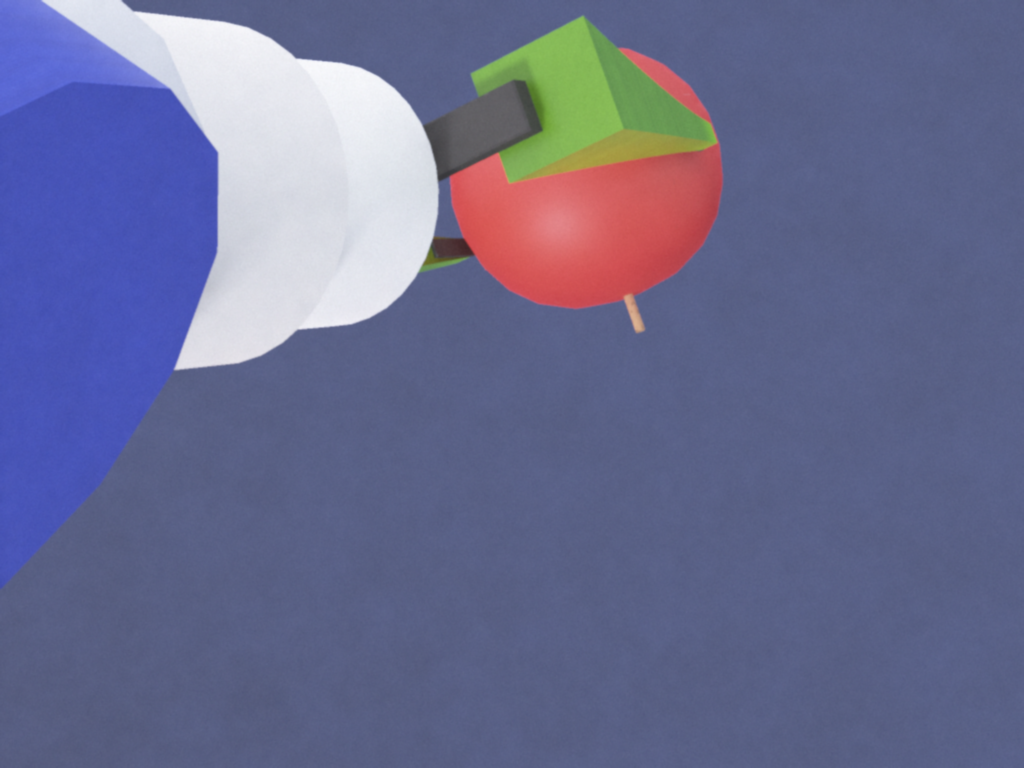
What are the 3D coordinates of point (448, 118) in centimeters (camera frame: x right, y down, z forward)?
(-1.3, -5.6, 44.4)

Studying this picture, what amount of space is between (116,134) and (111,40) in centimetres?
6.1

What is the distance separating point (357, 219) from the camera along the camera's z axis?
41.7cm

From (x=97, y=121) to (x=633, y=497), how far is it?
1.33 meters

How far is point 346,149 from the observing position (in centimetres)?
41.4

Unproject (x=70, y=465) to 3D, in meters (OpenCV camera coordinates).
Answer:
(-0.071, 0.013, 0.337)

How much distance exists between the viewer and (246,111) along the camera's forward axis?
0.38 m

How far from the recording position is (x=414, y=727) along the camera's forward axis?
1.52 meters

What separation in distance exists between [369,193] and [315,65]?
0.108 feet

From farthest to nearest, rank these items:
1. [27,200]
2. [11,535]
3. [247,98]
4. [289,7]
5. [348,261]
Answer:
[289,7] → [348,261] → [247,98] → [11,535] → [27,200]

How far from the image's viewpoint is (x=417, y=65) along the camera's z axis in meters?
1.79

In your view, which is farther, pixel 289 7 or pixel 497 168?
pixel 289 7

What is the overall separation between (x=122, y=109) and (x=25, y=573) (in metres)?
1.34

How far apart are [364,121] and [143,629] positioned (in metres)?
1.19

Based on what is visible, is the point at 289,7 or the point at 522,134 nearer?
the point at 522,134

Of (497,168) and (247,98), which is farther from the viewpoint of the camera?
(497,168)

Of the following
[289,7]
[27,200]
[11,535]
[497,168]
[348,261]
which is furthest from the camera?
[289,7]

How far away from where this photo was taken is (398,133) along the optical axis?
43.3cm

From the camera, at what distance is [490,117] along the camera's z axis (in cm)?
43.9

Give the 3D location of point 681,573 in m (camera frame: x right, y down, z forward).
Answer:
(0.127, 0.142, 1.576)

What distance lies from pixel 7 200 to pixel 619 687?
1.29 m

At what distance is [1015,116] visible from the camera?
1.76m

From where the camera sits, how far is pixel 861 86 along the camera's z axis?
1.77m
